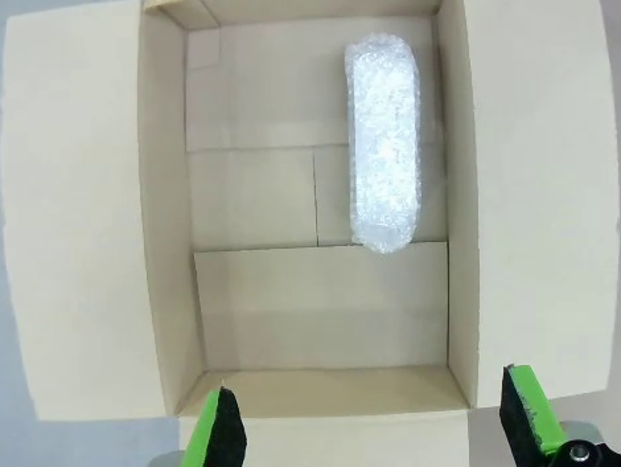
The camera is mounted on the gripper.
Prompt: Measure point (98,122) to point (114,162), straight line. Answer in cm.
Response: Looks like 3.4 cm.

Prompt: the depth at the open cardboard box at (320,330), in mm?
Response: That's 456 mm.

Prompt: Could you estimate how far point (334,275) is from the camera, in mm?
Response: It's roughly 449 mm from the lens.

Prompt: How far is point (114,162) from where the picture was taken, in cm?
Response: The depth is 34.9 cm.

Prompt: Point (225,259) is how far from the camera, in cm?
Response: It's roughly 45.7 cm from the lens.

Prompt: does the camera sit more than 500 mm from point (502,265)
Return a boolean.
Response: false

